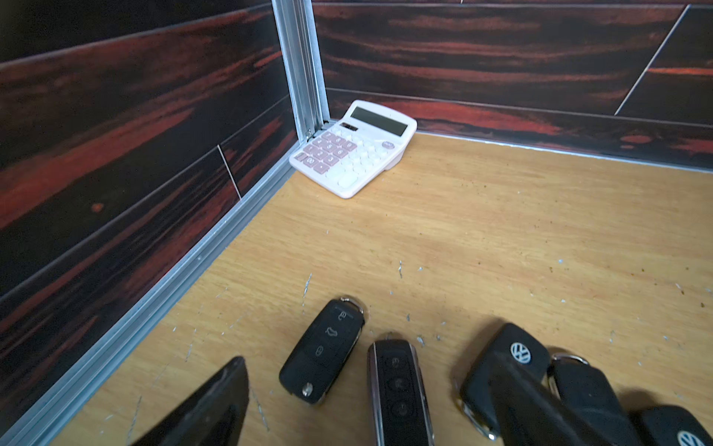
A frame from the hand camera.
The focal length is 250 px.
Of the black car key at (313,366) and the white calculator at (360,147), which sits deeper in the scene?
Answer: the white calculator
Is the white calculator at (360,147) more than 80 millimetres wide, edge to edge? True or false?
Answer: true
